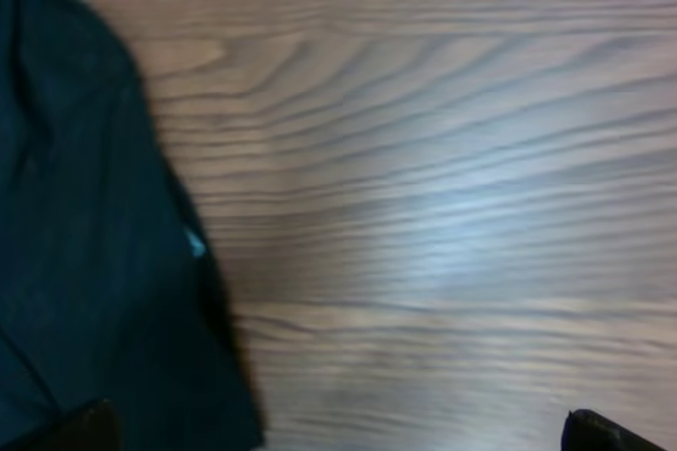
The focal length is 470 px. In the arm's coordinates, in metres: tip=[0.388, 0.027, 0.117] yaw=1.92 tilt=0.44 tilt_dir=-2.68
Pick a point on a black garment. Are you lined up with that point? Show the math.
Black garment: pixel (52, 300)
Spot straight below the gripper: (355, 327)
Error right in the image ≈ -0.136 m
Error up in the image ≈ 0.012 m
Image right, in the arm's axes = (cos(yaw), sin(yaw)) = (cos(1.92), sin(1.92)) = (-0.342, 0.940)
Image up, in the arm's axes = (-sin(yaw), cos(yaw)) = (-0.940, -0.342)
Move = error right × image right + error up × image up = -0.136 × (-0.342, 0.940) + 0.012 × (-0.940, -0.342) = (0.035, -0.132) m
Goal = tip + move = (0.388, 0.027) + (0.035, -0.132) = (0.423, -0.105) m
Distance to move = √(0.035² + (-0.132)²) = 0.137 m
Lined up (within 0.02 m)? 0.137 ≥ 0.02, so no
